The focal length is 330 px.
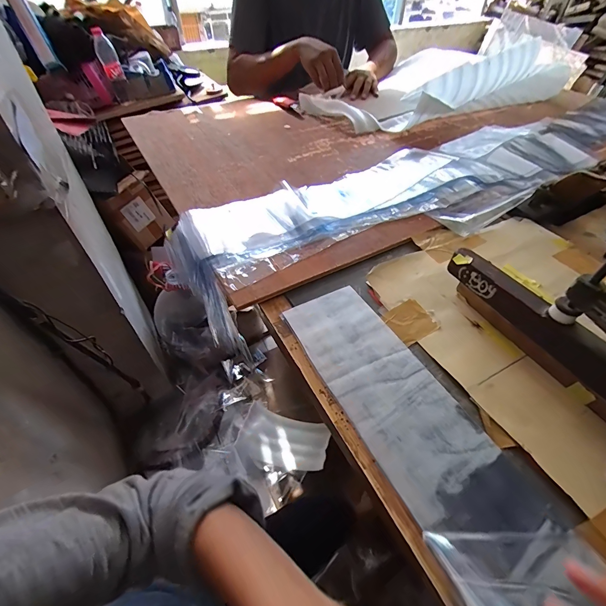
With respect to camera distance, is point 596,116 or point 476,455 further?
point 596,116

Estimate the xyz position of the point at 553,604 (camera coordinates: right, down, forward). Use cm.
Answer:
(11.3, 13.6, 14.8)

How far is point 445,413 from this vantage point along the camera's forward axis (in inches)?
12.50

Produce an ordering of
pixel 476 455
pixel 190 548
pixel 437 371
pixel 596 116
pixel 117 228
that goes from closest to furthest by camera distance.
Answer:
pixel 190 548 < pixel 476 455 < pixel 437 371 < pixel 596 116 < pixel 117 228

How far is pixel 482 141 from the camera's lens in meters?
0.753

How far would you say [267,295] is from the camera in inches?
16.33

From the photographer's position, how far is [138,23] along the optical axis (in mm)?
1226

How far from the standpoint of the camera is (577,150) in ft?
2.198

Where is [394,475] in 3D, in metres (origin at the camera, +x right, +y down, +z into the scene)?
(0.078, 0.148, 0.279)

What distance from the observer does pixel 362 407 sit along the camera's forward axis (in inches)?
12.61

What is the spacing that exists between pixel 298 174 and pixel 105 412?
3.074 ft

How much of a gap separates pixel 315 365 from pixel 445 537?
0.180 m

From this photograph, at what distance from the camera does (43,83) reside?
1.037m

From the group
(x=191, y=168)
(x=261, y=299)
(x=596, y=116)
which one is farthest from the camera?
(x=596, y=116)

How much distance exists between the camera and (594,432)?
1.003 feet

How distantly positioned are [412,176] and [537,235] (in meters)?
0.242

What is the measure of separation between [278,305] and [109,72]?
1.233 meters

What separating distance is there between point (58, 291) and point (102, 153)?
22.69 inches

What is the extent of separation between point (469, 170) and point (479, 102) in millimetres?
404

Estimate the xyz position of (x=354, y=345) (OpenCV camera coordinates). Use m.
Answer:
(0.059, 0.048, 0.370)

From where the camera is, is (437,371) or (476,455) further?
(437,371)

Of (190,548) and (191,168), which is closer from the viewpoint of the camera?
(190,548)

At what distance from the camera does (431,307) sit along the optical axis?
0.409m
